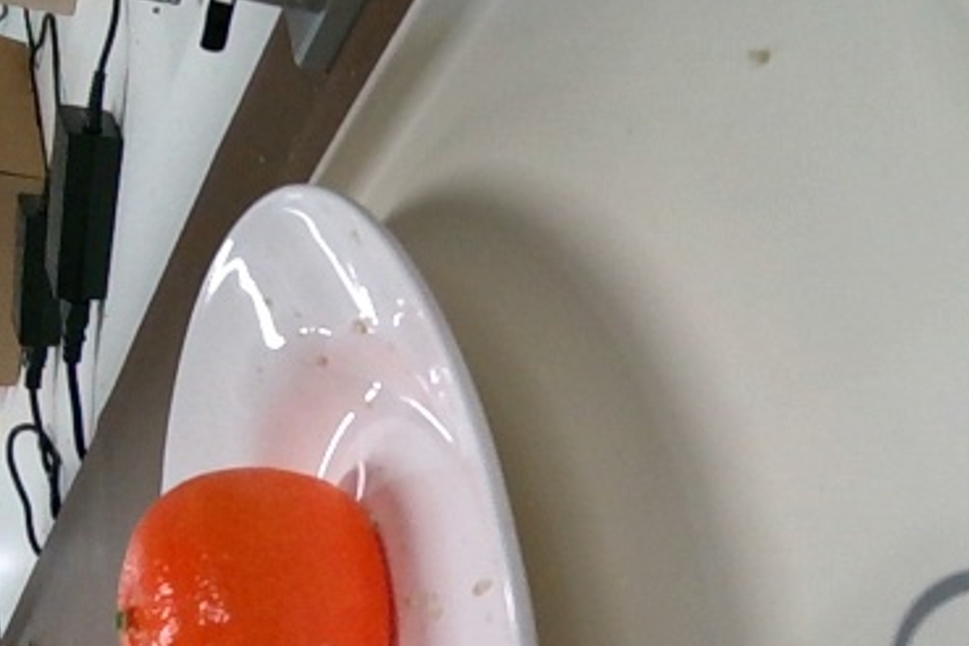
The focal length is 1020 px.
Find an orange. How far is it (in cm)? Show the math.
Location: (256, 594)
Opposite edges: (119, 618), (392, 618)
Apparent size = 392 − 119 = 273 px
True size ≈ 6.5 cm
Depth = focal length × true size ÷ apparent size = 1020 × 6.5 ÷ 273 = 24.3 cm
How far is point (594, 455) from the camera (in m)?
0.19
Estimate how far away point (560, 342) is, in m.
0.20
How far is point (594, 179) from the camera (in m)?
0.19
